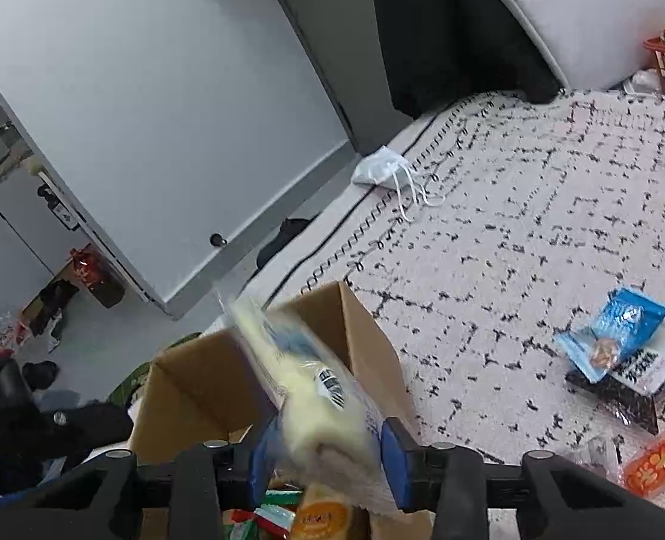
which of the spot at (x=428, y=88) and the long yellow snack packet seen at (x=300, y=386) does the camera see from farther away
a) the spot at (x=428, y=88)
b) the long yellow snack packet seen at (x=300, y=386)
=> a)
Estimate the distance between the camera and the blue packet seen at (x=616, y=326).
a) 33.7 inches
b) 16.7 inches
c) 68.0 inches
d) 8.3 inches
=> d)
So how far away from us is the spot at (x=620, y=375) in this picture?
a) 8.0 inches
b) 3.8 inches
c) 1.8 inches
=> a)
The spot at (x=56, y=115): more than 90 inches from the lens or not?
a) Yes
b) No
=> b)
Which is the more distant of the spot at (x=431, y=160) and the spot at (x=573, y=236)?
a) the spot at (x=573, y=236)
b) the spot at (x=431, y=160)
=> b)
